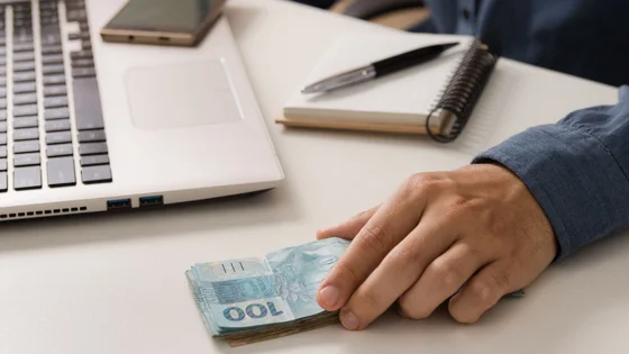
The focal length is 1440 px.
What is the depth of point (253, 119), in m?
0.843
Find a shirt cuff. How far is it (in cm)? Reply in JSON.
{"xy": [570, 182], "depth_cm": 77.5}
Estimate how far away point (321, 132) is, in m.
0.869
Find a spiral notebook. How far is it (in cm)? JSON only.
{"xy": [395, 92], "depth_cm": 87.9}
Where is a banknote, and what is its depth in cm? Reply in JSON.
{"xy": [266, 292], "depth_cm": 72.3}
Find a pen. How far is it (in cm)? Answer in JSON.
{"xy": [379, 69], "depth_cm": 89.9}
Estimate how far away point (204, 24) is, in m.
0.957
